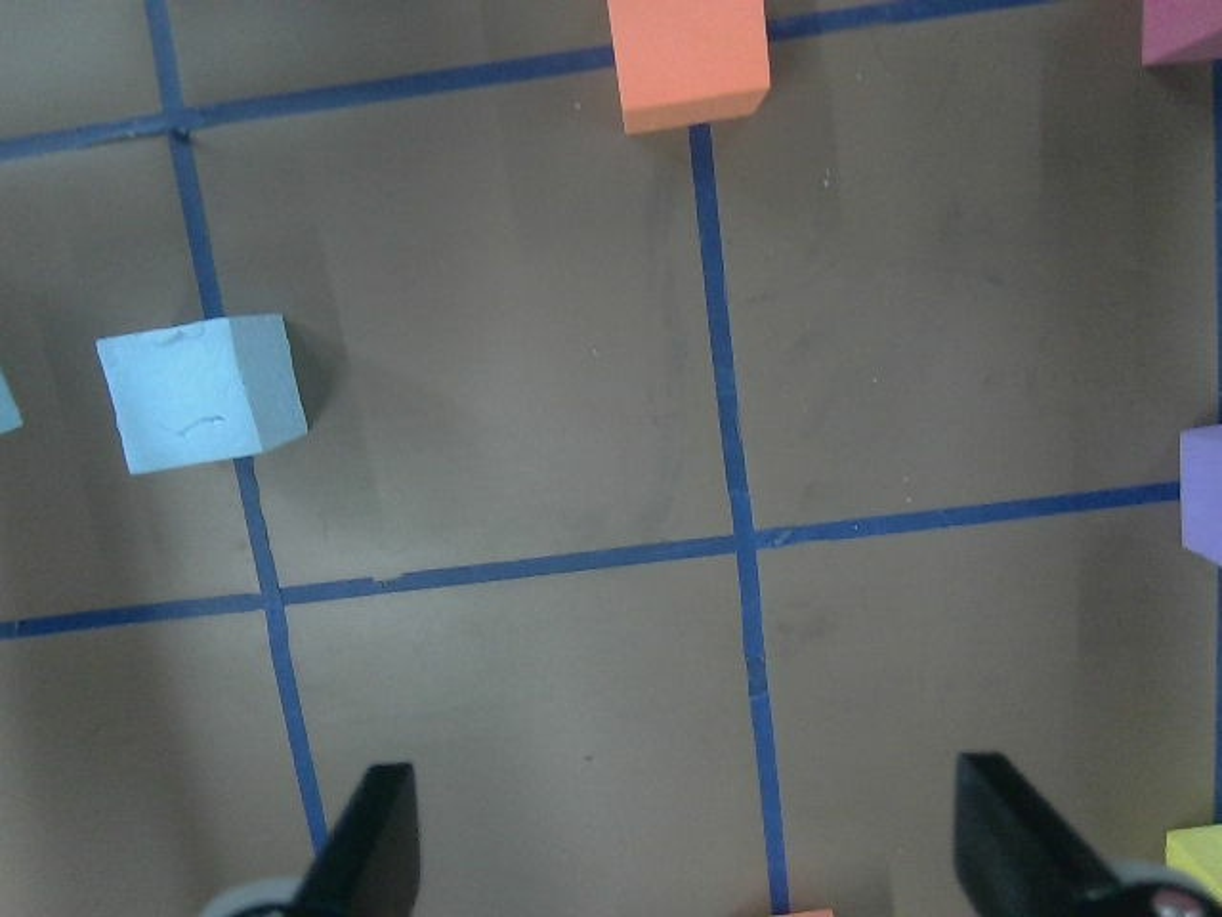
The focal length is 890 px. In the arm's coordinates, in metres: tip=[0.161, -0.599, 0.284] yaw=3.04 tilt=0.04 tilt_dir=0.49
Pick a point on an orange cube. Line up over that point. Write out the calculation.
Orange cube: pixel (690, 56)
Going straight down, the gripper lands at: (659, 497)
Offset right in the picture ≈ 0.014 m
Offset up in the picture ≈ 0.187 m
Picture right, in the arm's axes = (cos(yaw), sin(yaw)) = (cos(3.04), sin(3.04)) = (-0.995, 0.101)
Picture up, in the arm's axes = (-sin(yaw), cos(yaw)) = (-0.101, -0.995)
Move = offset right * picture right + offset up * picture up = 0.014 * (-0.995, 0.101) + 0.187 * (-0.101, -0.995) = (-0.033, -0.185) m
New position = tip + move = (0.161, -0.599) + (-0.033, -0.185) = (0.128, -0.784) m
Length of the move = sqrt((-0.033)^2 + (-0.185)^2) = 0.188 m
Lined up already (within 0.02 m)? 0.188 >= 0.02, so no
